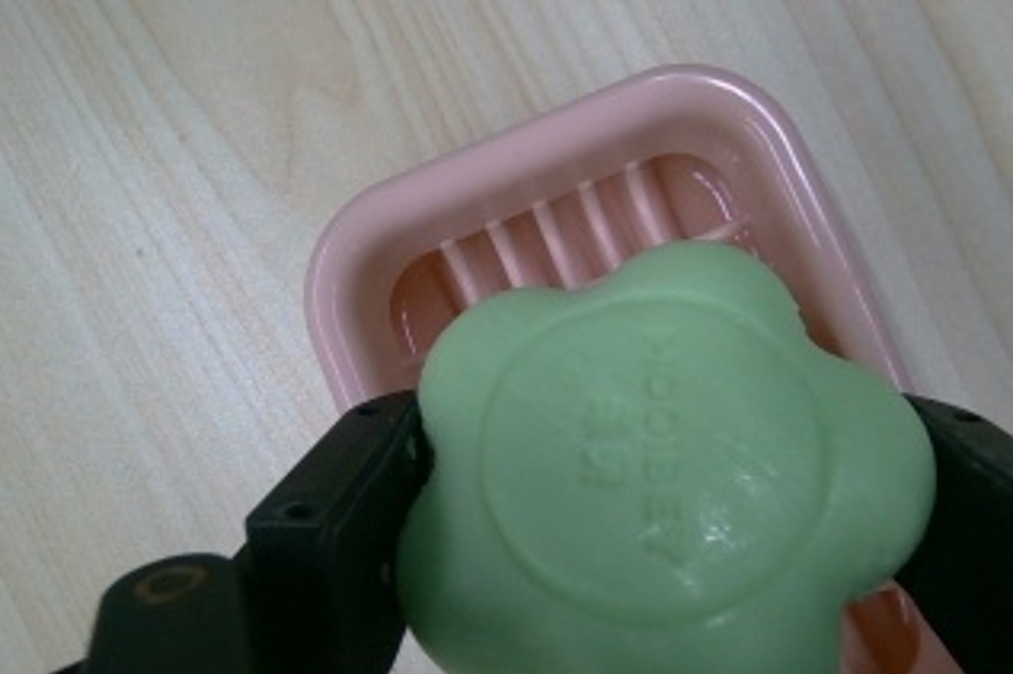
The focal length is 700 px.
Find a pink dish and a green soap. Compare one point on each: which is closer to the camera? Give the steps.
Pink dish: pixel (669, 161), depth ≈ 12.3 cm
Green soap: pixel (679, 487), depth ≈ 7.1 cm
Depths: 7.1 < 12.3
Answer: green soap
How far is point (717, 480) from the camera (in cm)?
7.1
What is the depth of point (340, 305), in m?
0.111
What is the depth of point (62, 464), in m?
0.144
